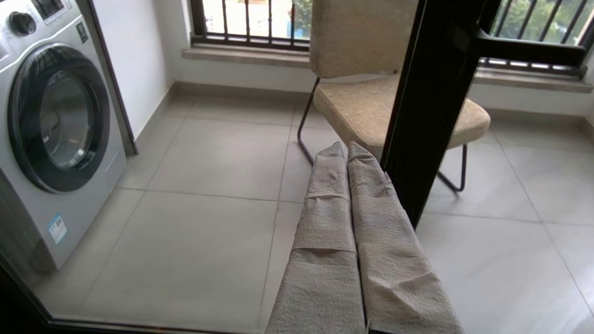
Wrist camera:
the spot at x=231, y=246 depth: 1.45 metres.
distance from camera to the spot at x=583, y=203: 1.68 metres.
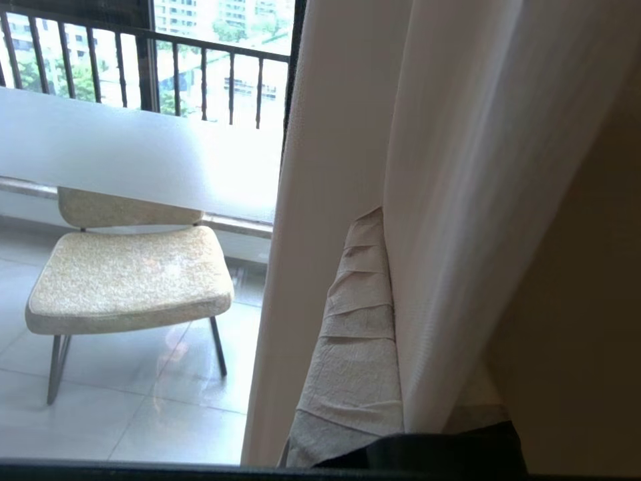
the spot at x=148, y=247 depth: 1.71 metres.
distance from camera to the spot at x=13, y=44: 1.98 metres.
